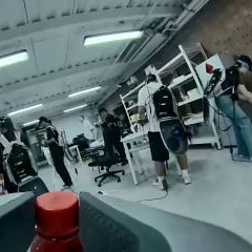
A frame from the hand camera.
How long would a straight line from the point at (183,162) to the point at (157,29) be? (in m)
2.95
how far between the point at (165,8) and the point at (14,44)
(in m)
3.15
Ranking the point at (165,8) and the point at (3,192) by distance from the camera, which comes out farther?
point at (165,8)
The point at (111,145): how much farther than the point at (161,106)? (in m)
1.10
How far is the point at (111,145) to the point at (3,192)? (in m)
2.12
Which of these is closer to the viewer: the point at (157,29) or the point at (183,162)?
point at (183,162)
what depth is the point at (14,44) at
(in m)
2.08
